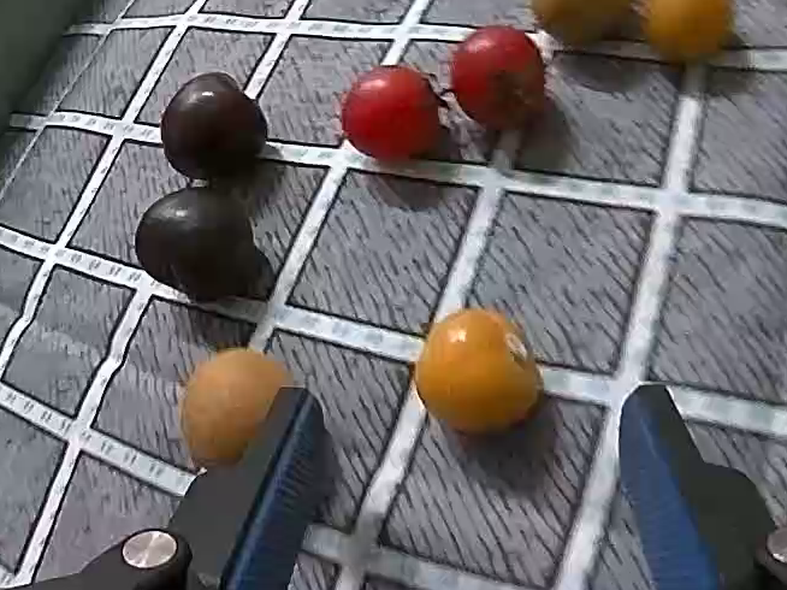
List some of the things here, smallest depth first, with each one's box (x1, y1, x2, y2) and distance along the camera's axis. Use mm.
1. yellow cherry tomato: [414, 308, 540, 433], 124 mm
2. brown round fruit: [179, 348, 296, 467], 126 mm
3. black round fruit: [135, 187, 264, 300], 153 mm
4. red cherry tomato: [450, 26, 545, 128], 157 mm
5. red cherry tomato: [341, 66, 442, 161], 163 mm
6. black round fruit: [160, 72, 267, 179], 173 mm

